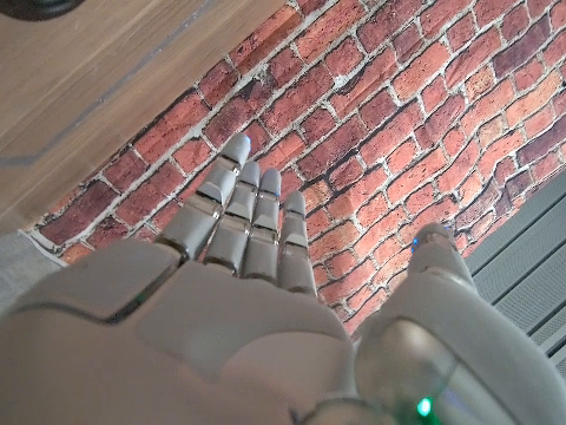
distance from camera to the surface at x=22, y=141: 289 mm.
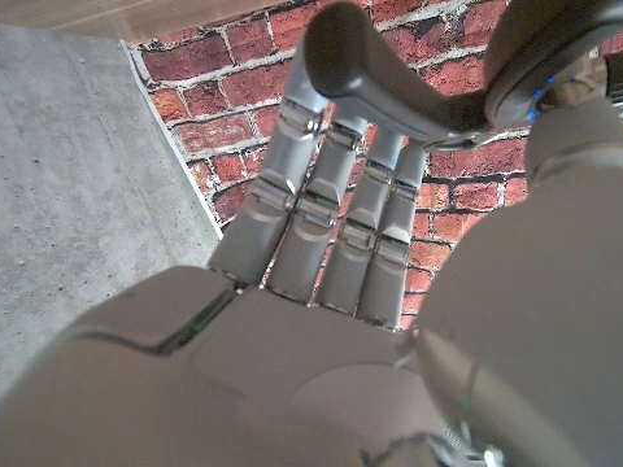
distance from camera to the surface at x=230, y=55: 626 mm.
